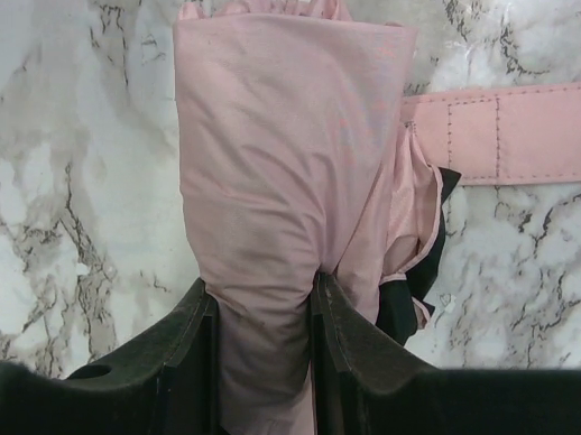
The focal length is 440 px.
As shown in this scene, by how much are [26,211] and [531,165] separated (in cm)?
19.3

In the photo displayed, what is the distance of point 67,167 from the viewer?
6.86 inches

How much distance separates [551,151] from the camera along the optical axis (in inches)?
5.48

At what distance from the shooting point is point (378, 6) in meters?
0.140

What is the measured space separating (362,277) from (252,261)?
36 millimetres

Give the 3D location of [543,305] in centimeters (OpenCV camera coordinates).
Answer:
(8.7, 3.0, 15.1)

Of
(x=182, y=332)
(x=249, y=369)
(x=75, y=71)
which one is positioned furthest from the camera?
(x=75, y=71)

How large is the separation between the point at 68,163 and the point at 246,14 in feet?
0.356

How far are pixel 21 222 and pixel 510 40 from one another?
0.196 meters

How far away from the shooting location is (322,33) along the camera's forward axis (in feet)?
0.349

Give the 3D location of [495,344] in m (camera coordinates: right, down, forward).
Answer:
(0.074, 0.046, 0.157)

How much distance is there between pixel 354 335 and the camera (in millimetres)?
90

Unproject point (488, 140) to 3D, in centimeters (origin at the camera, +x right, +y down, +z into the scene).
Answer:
(6.4, -2.5, 14.2)

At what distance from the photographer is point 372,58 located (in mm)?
112

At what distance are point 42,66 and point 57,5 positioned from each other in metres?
0.023

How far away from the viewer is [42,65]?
16.7 centimetres

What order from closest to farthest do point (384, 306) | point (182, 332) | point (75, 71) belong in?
1. point (182, 332)
2. point (384, 306)
3. point (75, 71)

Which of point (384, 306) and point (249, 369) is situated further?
point (384, 306)

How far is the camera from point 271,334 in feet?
0.387

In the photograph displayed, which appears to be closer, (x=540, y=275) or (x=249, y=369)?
(x=249, y=369)

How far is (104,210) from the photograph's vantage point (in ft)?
0.575

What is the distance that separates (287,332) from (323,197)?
0.038 metres

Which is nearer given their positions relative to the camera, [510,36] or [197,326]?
[197,326]
